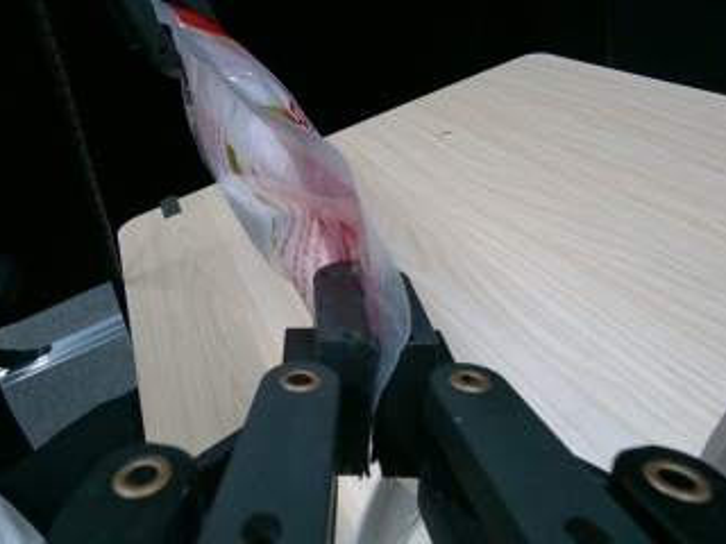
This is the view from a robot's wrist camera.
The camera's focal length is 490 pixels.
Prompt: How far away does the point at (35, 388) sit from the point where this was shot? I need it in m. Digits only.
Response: 1.211

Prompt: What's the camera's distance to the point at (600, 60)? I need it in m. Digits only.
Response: 1.447

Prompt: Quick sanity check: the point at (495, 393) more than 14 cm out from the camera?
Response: No

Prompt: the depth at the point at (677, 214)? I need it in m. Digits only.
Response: 0.388

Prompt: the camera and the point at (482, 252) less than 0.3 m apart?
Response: No

